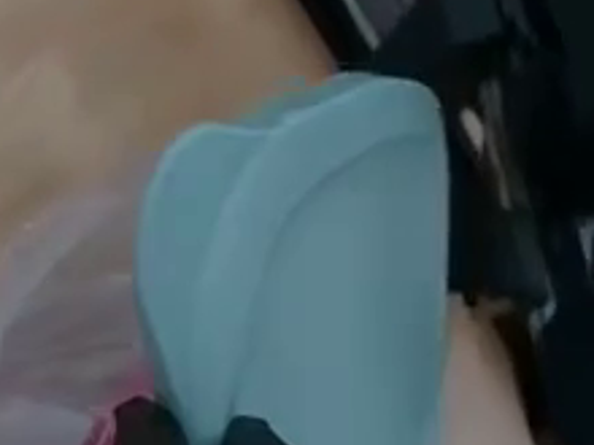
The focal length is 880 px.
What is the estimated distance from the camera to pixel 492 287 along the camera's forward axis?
26.1cm

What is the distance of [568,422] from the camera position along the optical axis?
244 mm

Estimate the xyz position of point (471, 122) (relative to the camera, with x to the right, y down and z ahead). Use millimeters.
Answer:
(54, -31, 298)

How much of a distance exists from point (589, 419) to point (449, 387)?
0.241 metres

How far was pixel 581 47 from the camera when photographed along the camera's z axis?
0.715ft

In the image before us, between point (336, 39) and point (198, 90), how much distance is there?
0.463 ft

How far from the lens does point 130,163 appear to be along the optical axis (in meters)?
0.315

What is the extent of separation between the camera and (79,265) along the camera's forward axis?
272 mm

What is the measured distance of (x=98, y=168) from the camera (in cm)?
29.9

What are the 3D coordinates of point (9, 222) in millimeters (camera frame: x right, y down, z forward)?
(-87, 0, 254)

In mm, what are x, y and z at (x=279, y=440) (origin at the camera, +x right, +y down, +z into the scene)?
(-2, 24, 94)

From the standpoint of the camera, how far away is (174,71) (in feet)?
1.183

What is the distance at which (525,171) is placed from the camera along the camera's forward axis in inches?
10.72

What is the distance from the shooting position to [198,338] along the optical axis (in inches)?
4.21
